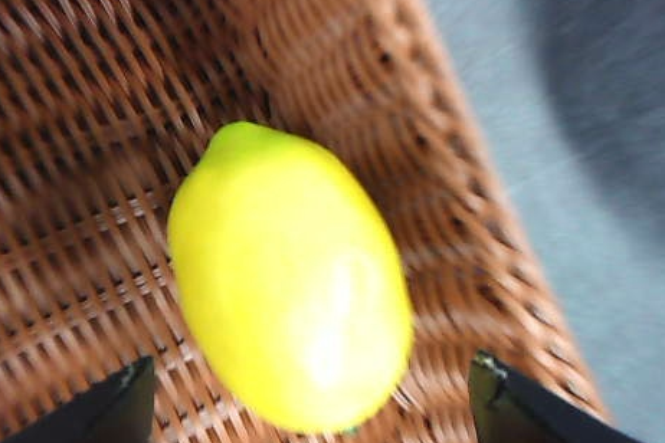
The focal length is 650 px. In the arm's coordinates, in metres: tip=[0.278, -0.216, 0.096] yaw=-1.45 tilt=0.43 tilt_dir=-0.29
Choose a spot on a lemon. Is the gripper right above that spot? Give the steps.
Lemon: at (291, 279)
Going straight down, the gripper lands at: (301, 364)
Gap right in the picture: about -0.003 m
Gap up in the picture: about 0.019 m
Picture right, in the arm's axes = (cos(yaw), sin(yaw)) = (cos(-1.45), sin(-1.45)) = (0.121, -0.993)
Picture up, in the arm's axes = (-sin(yaw), cos(yaw)) = (0.993, 0.121)
Move = gap right * picture right + gap up * picture up = -0.003 * (0.121, -0.993) + 0.019 * (0.993, 0.121) = (0.019, 0.005) m
Target = tip + move = (0.278, -0.216) + (0.019, 0.005) = (0.297, -0.211) m
Length of the move = sqrt(0.019^2 + 0.005^2) = 0.01965 m
Lined up (within 0.02 m)? 0.01965 < 0.02, so yes
